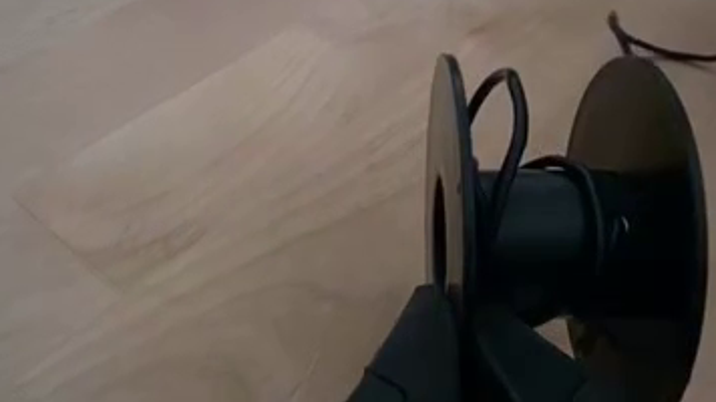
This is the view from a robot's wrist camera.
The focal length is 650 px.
Operator: Any idea how far the surface at column 129, row 91 is from the surface at column 533, row 33?
1) 249 millimeters 2) 772 millimeters 3) 141 millimeters 4) 438 millimeters
Robot: 3
Operator: Any idea how far the surface at column 554, row 115 is from the surface at column 208, row 99?
1) 183 millimeters 2) 64 millimeters 3) 108 millimeters
Robot: 3
Operator: Any idea how far the surface at column 489, row 374 is from the surface at column 228, row 220?
1) 104 millimeters 2) 50 millimeters
Robot: 1
Operator: I'd like the distance from the camera to the surface at column 208, row 99.
1) 93 millimeters 2) 44 millimeters 3) 195 millimeters
Robot: 3
Operator: I'd like to know which is nearer the camera: the surface at column 489, row 374 or the surface at column 129, row 91.
1) the surface at column 489, row 374 2) the surface at column 129, row 91
Robot: 1
Operator: Is the surface at column 533, row 33 less than 500 millimeters away from where the picture was taken?
1) No 2) Yes
Robot: 2
Operator: The surface at column 228, row 220 is how far from the camera?
1) 343 millimeters 2) 240 millimeters 3) 168 millimeters 4) 490 millimeters
Robot: 3
Operator: Which lies at the greater depth: the surface at column 554, row 115 or the surface at column 469, row 204?
1) the surface at column 554, row 115 2) the surface at column 469, row 204
Robot: 1
